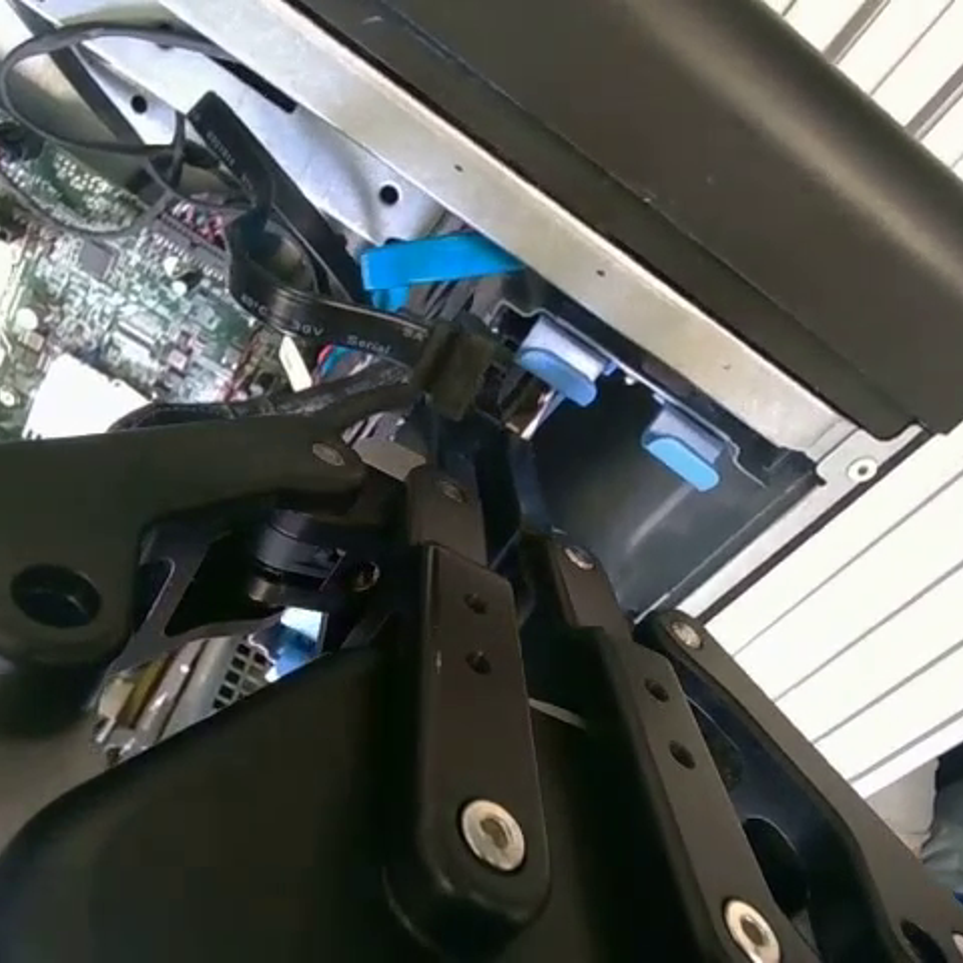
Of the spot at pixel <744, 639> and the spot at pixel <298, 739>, the spot at pixel <298, 739> is higher.
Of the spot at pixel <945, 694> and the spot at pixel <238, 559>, the spot at pixel <945, 694> is lower.
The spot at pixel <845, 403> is 162 mm above the table.
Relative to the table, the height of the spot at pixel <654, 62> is 161 mm.
